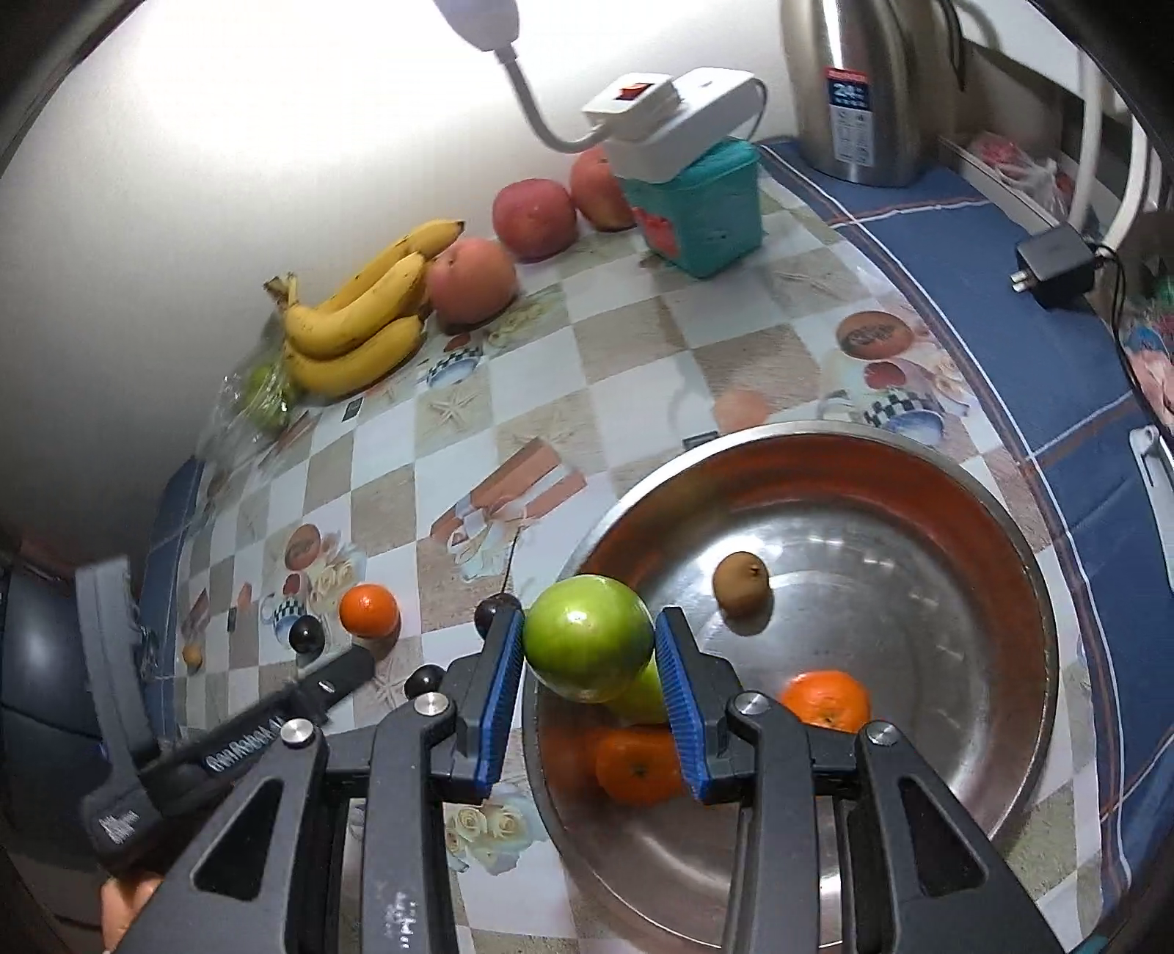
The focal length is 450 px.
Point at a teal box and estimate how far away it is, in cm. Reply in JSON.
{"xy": [698, 213], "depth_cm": 23.1}
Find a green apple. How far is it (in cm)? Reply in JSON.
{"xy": [588, 635], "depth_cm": 10.5}
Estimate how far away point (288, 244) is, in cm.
35.3
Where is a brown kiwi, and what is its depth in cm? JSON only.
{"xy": [742, 584], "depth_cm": 17.6}
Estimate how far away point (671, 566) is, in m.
0.209
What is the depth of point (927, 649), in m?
0.151
